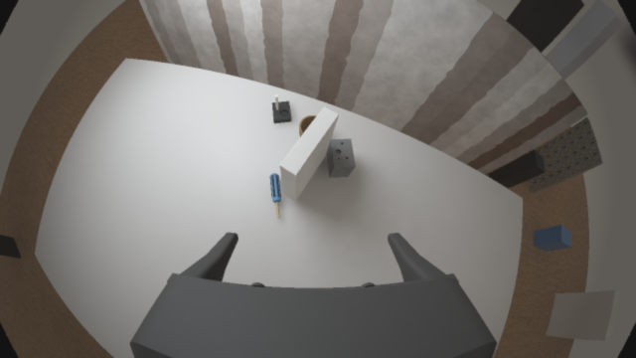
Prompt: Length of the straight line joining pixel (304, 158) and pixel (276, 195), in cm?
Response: 17.6

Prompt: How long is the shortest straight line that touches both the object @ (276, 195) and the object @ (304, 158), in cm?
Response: 0.8

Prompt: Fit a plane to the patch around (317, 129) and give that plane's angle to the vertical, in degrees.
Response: 90

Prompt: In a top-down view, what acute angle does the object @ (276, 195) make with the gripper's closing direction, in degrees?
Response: 82

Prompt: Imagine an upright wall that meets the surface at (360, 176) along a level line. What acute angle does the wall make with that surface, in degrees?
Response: 90

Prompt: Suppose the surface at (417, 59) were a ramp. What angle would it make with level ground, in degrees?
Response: 90

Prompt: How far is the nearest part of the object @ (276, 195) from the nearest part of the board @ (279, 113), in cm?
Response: 14.7

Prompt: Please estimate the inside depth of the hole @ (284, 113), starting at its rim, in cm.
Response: 0.7

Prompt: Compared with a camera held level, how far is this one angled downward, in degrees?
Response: 71

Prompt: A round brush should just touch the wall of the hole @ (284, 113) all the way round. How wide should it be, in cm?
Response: 2.4

